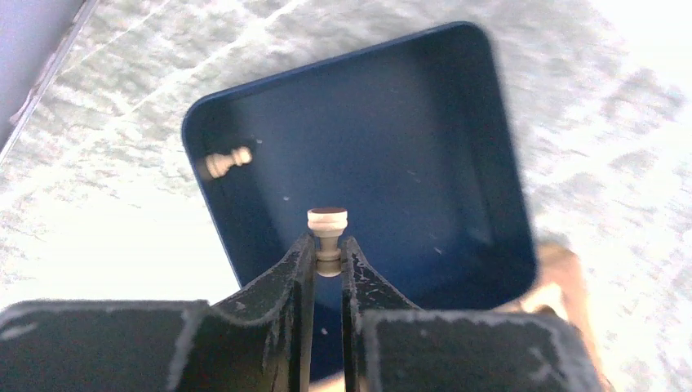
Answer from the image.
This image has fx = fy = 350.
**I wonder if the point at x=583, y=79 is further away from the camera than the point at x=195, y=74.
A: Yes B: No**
A

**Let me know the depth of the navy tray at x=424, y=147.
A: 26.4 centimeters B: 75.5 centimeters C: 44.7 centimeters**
A

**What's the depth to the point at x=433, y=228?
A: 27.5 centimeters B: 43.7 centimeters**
A

